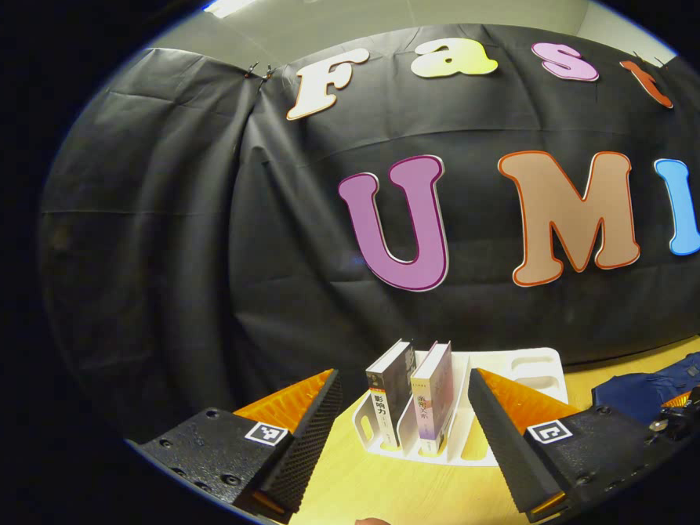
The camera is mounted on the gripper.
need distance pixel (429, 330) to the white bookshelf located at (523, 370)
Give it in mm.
259 mm
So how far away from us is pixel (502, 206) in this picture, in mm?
408 mm
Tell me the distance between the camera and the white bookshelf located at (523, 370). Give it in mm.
320 mm
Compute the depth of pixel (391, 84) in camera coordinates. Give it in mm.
509 mm
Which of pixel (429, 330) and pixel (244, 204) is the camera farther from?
Pixel (244, 204)
